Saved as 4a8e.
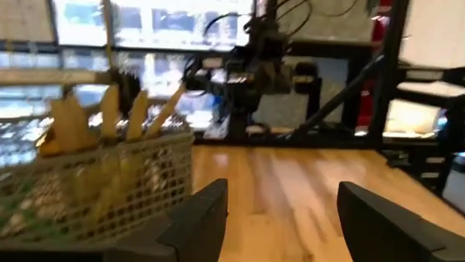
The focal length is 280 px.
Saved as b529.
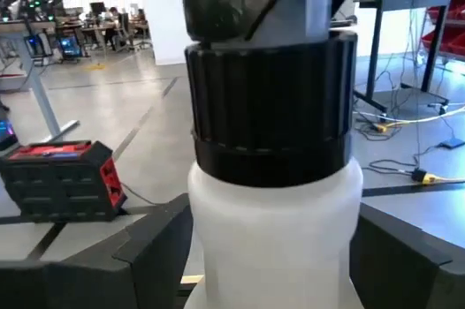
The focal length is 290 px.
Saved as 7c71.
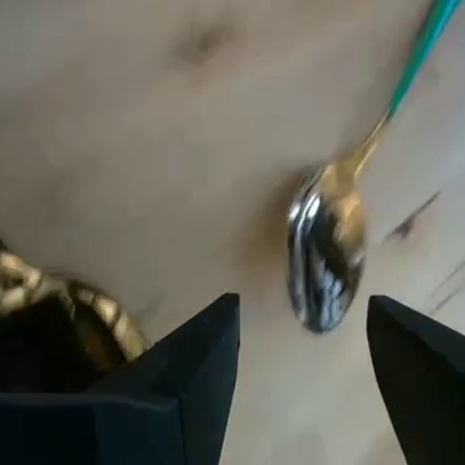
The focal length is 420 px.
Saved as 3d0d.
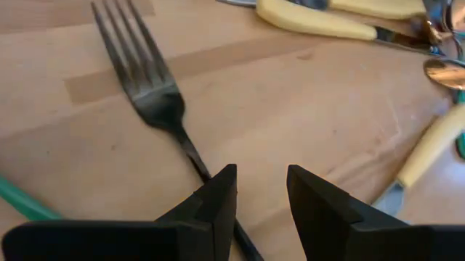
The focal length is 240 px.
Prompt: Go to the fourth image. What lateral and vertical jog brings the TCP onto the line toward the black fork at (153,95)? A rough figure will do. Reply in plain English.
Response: Move 2 inches left and 1 inch up.

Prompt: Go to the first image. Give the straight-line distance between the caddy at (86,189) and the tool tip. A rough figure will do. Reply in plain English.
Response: Approximately 11 inches.

